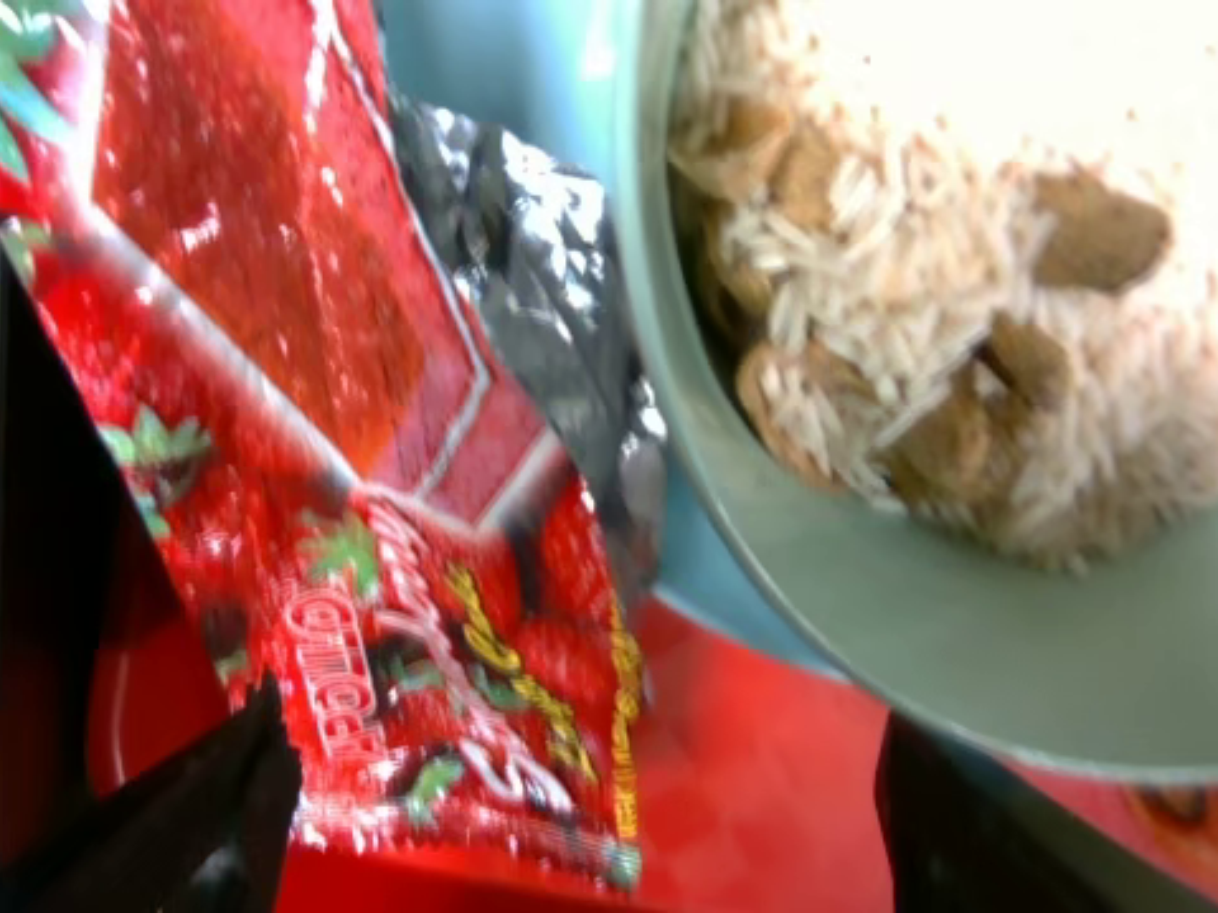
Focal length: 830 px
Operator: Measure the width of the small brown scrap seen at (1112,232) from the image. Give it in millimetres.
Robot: 13
